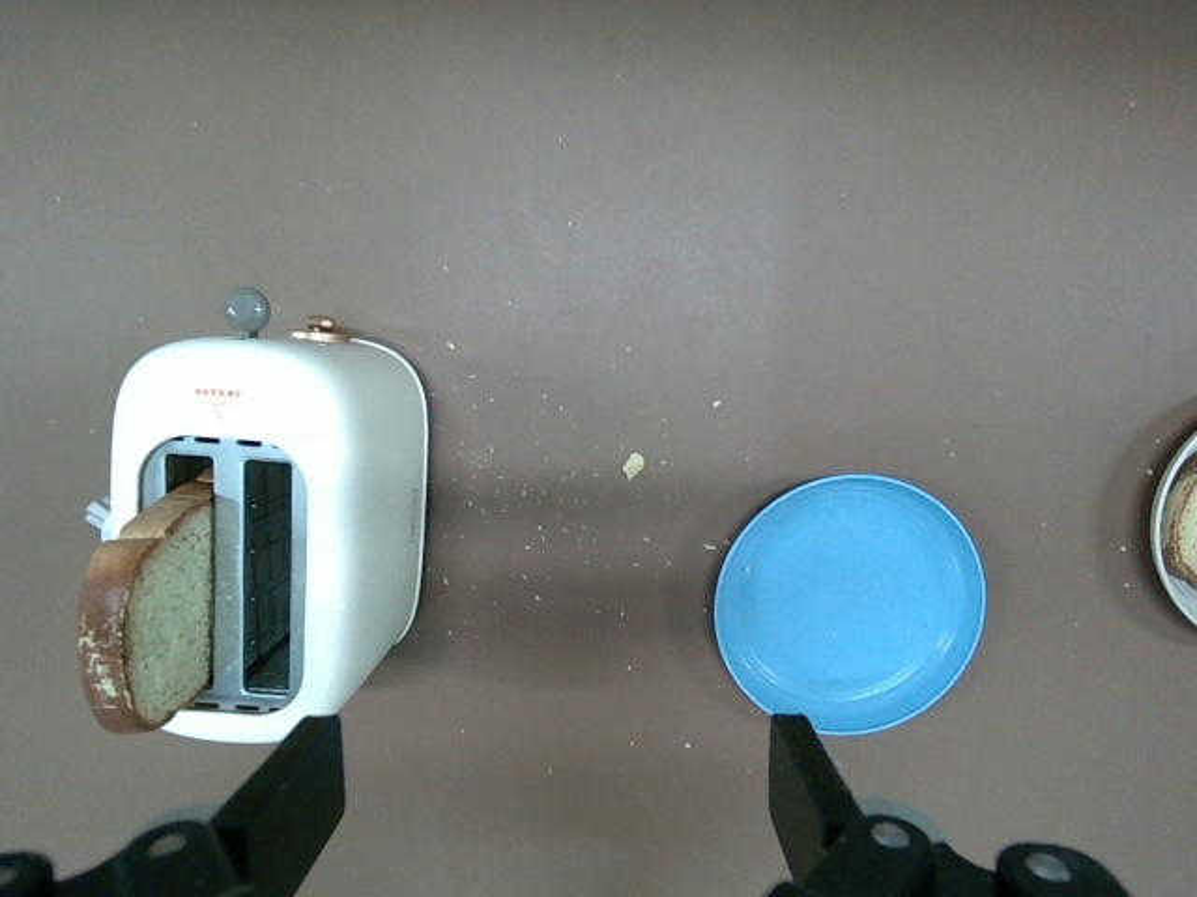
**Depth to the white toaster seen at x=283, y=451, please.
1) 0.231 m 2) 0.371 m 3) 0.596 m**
2) 0.371 m

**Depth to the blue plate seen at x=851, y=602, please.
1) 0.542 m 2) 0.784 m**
1) 0.542 m

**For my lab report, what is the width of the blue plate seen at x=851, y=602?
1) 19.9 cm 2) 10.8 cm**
1) 19.9 cm

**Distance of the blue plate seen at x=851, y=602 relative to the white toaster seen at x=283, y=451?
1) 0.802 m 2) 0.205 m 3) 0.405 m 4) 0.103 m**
3) 0.405 m

